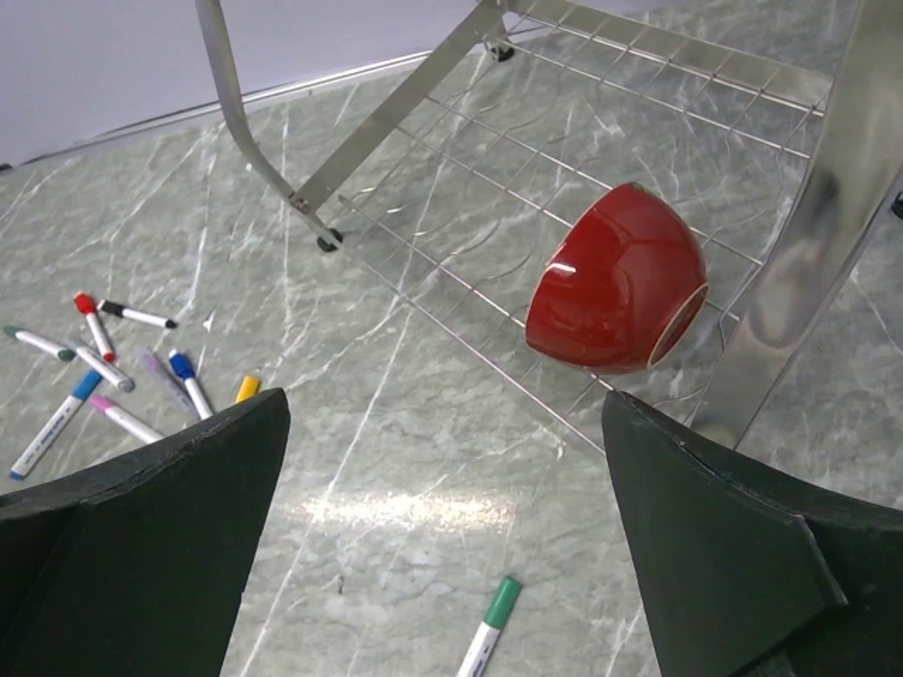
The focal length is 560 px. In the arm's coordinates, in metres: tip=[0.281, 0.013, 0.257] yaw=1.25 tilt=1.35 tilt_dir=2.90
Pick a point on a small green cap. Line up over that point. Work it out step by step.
Small green cap: at (510, 588)
Spot straight below the gripper: (581, 526)
Error right in the image ≈ -0.048 m
Error up in the image ≈ -0.036 m
Image right, in the arm's axes = (cos(yaw), sin(yaw)) = (cos(1.25), sin(1.25)) = (0.315, 0.949)
Image up, in the arm's axes = (-sin(yaw), cos(yaw)) = (-0.949, 0.315)
Move = error right * image right + error up * image up = -0.048 * (0.315, 0.949) + (-0.036) * (-0.949, 0.315) = (0.019, -0.057) m
Target = tip + move = (0.281, 0.013) + (0.019, -0.057) = (0.300, -0.044) m
Distance to move = sqrt(0.019^2 + (-0.057)^2) = 0.060 m
Lined up before moving (within 0.02 m)? 0.060 >= 0.02, so no
